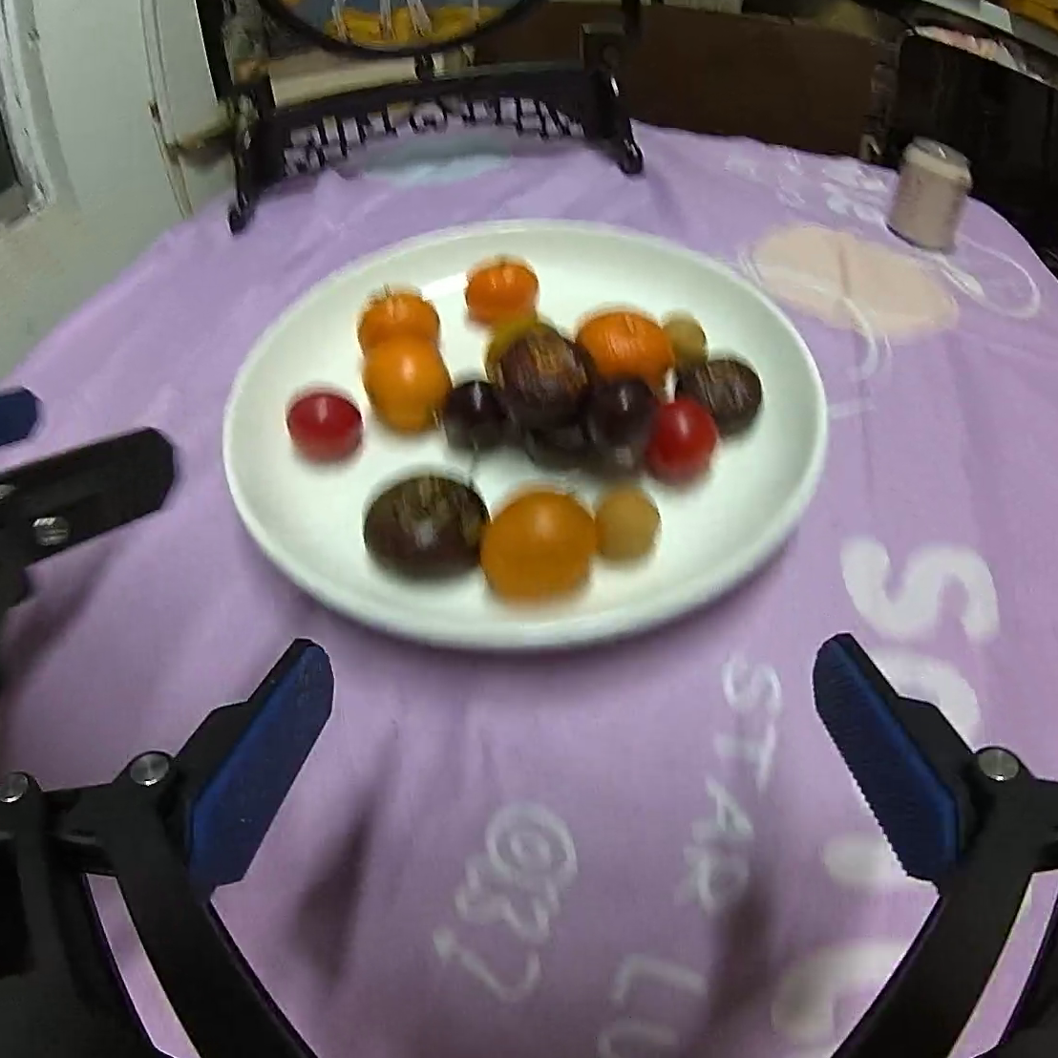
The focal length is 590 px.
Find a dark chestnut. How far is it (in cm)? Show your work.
Location: (476, 419)
Endpoints: (461, 382), (486, 451)
Apparent size = √((486 − 461)² + (451 − 382)²) = 73 px
Physical size ≈ 3.0 cm
Distance = focal length × physical size ÷ apparent size = 590 × 3.0 ÷ 73 = 24.2 cm
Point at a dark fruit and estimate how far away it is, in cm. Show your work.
Location: (423, 527)
Endpoints: (412, 577), (438, 475)
Apparent size = √((438 − 412)² + (577 − 475)²) = 105 px
Physical size ≈ 3.5 cm
Distance = focal length × physical size ÷ apparent size = 590 × 3.5 ÷ 105 = 19.7 cm
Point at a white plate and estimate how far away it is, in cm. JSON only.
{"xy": [301, 510], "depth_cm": 21.0}
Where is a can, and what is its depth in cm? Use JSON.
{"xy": [932, 191], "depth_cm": 38.3}
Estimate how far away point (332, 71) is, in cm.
102.7
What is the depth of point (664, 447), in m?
0.217
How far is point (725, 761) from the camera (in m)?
0.164
